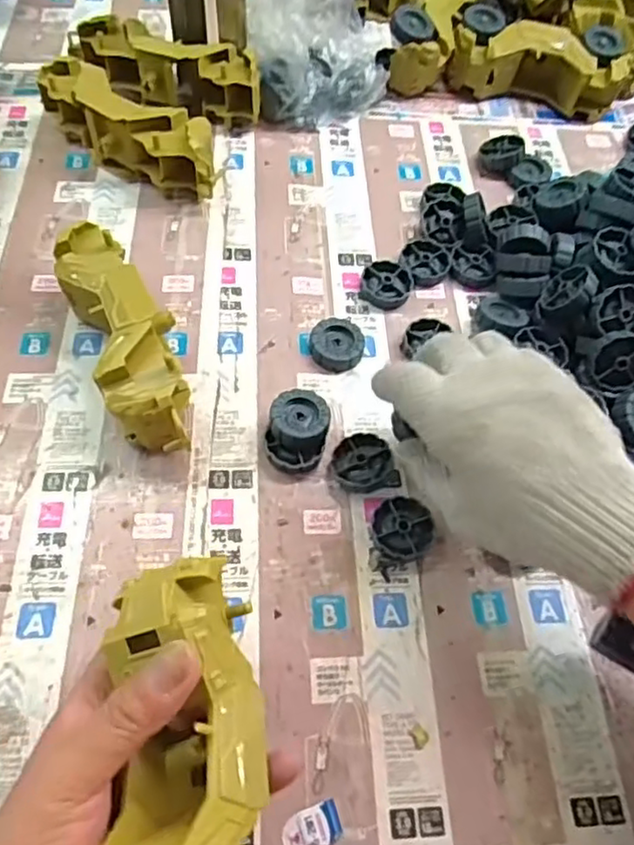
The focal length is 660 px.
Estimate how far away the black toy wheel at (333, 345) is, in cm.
46.5
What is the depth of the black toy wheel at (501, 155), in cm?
57.8
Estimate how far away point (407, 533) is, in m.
0.396
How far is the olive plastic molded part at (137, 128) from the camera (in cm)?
52.3
